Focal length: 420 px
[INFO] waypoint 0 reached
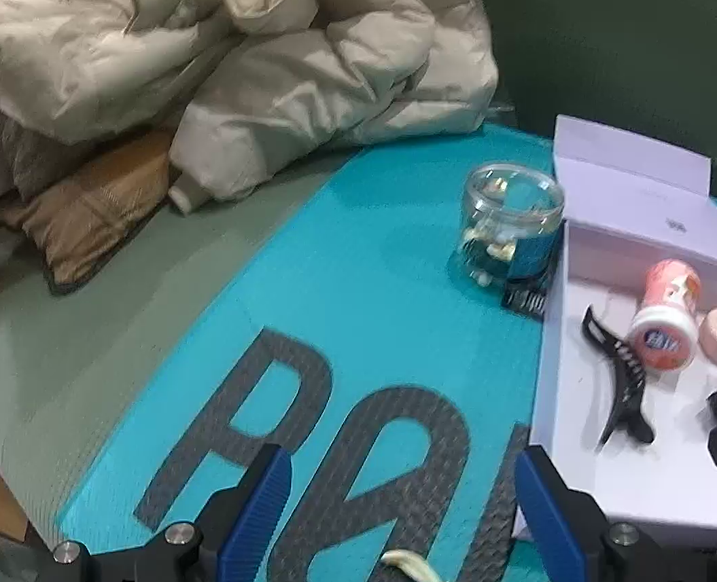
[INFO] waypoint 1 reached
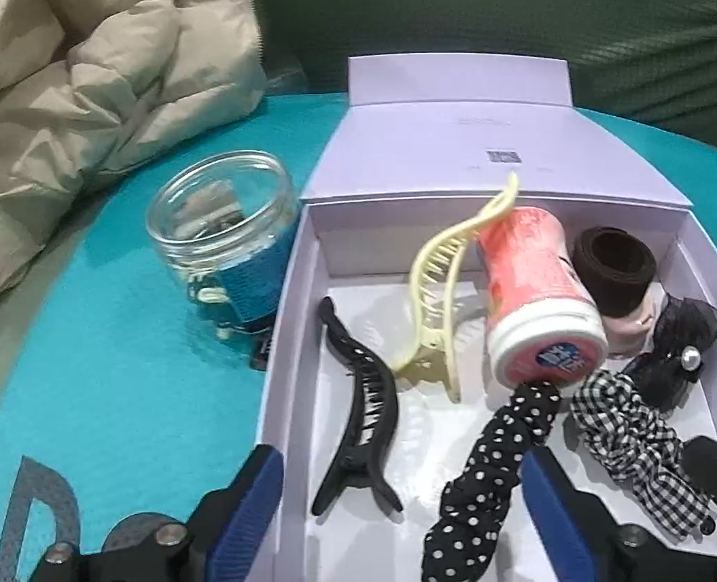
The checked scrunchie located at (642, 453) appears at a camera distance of 13.7 cm.
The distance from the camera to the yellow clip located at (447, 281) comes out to 18.4 cm.
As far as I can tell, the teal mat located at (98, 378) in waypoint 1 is 23.0 cm from the camera.
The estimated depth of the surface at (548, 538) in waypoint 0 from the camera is 7.5 cm.
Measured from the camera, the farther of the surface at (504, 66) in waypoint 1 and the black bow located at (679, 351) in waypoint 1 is the surface at (504, 66) in waypoint 1.
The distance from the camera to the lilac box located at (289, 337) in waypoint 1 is 17.1 cm.
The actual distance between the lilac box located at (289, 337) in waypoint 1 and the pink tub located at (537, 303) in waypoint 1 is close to 10.1 cm.
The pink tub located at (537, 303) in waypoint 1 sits 15.6 cm from the camera.
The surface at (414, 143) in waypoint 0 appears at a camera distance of 50.9 cm.
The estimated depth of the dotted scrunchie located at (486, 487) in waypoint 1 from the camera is 14.1 cm.
